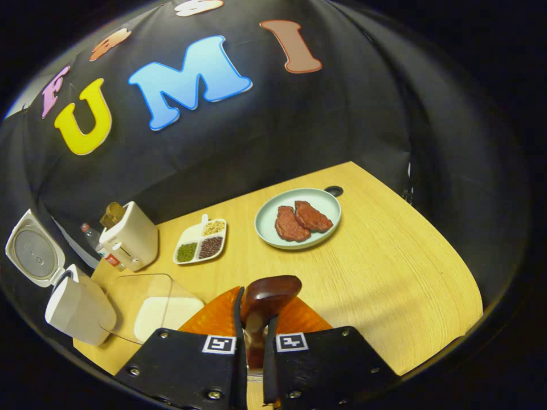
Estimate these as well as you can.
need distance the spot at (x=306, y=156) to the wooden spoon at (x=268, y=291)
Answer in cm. 57
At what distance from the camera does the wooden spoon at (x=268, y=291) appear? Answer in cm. 8
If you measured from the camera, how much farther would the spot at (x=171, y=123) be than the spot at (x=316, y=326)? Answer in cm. 37
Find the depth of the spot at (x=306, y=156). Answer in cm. 59
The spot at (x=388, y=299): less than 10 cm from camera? nope
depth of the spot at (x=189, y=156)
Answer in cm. 52
